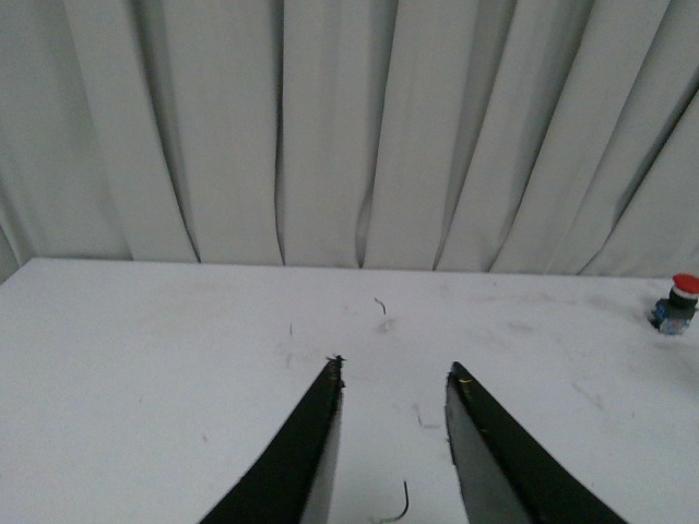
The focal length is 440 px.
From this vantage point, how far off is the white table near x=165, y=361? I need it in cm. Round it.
Maybe 48 cm.
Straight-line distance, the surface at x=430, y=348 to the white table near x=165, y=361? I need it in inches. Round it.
Just about 12 in.
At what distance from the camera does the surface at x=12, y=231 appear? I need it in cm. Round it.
The depth is 59 cm.
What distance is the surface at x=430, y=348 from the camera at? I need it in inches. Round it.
21 in, roughly.
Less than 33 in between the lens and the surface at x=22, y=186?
yes
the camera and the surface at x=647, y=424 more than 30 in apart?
no
